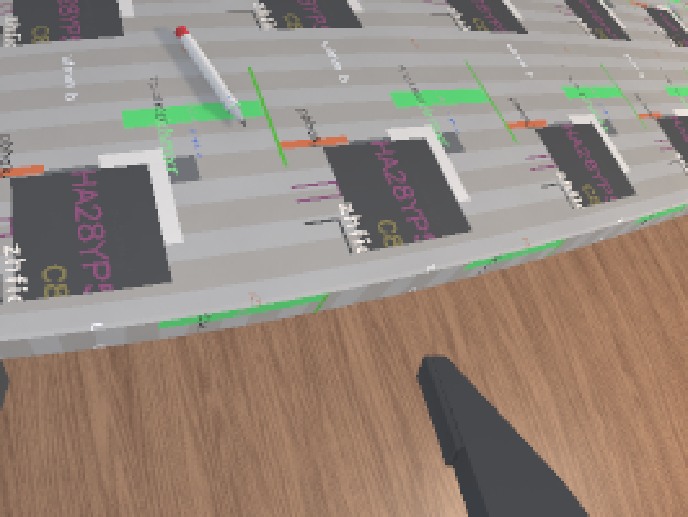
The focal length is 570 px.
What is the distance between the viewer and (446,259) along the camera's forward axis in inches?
12.92

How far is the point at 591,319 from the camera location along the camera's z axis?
1.247 metres

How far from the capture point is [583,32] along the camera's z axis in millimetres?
533

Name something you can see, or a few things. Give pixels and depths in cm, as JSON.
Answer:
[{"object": "pen", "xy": [210, 73], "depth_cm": 32.9}]

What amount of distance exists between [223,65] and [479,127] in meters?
0.185

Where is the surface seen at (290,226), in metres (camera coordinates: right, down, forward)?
(-0.028, -0.017, 0.305)

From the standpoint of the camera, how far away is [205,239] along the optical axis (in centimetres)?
28.4

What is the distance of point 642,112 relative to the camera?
49.3 centimetres

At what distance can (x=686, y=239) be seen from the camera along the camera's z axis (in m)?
1.525

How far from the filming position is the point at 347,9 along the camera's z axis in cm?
41.9

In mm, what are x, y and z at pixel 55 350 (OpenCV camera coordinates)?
(-139, 49, 253)

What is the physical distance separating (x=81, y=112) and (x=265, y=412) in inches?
27.88

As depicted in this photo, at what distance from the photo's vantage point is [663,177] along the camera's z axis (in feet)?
1.480
